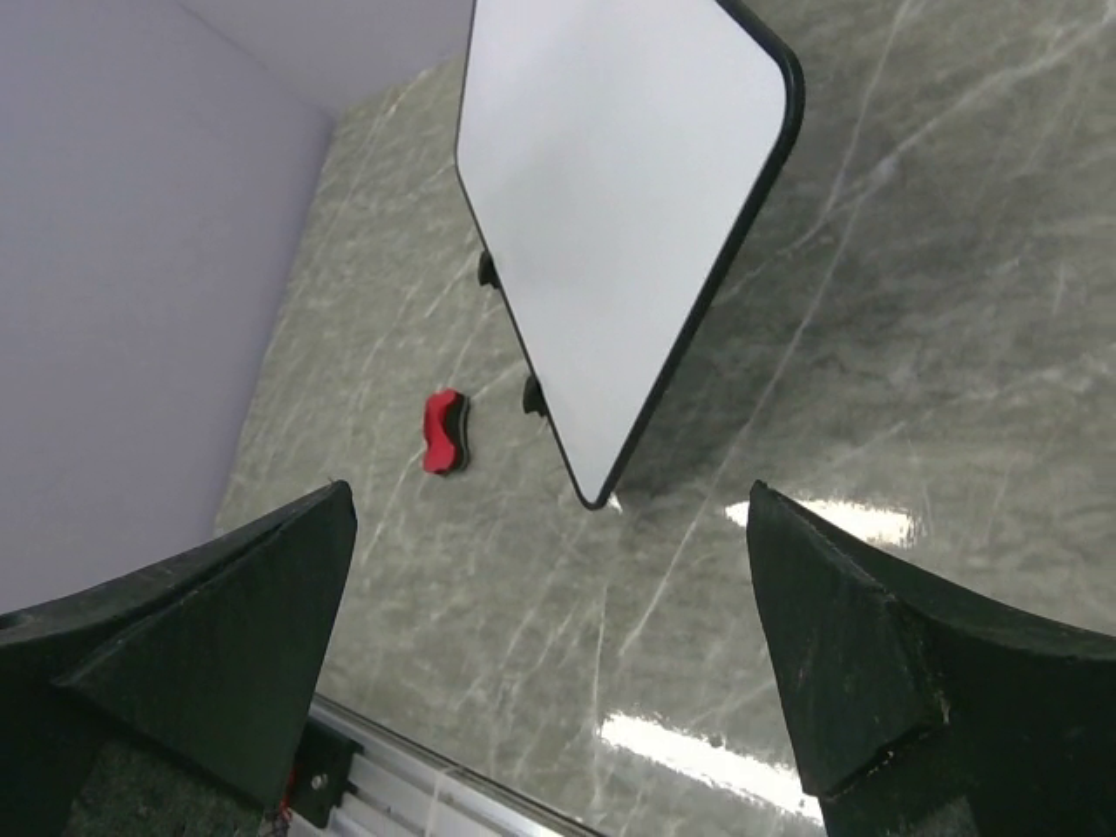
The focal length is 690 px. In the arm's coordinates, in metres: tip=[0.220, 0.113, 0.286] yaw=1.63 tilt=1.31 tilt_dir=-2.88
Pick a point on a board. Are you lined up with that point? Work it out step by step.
Board: pixel (614, 227)
Where the gripper would land, going straight down: (898, 602)
Offset right in the image ≈ -0.087 m
Offset up in the image ≈ 0.201 m
Image right, in the arm's axes = (cos(yaw), sin(yaw)) = (cos(1.63), sin(1.63)) = (-0.059, 0.998)
Image up, in the arm's axes = (-sin(yaw), cos(yaw)) = (-0.998, -0.059)
Move = offset right · image right + offset up · image up = -0.087 · (-0.059, 0.998) + 0.201 · (-0.998, -0.059) = (-0.195, -0.099) m
Goal = tip + move = (0.220, 0.113) + (-0.195, -0.099) = (0.025, 0.014) m
Length of the move = √((-0.195)² + (-0.099)²) = 0.219 m
Lined up (within 0.02 m)? 0.219 ≥ 0.02, so no
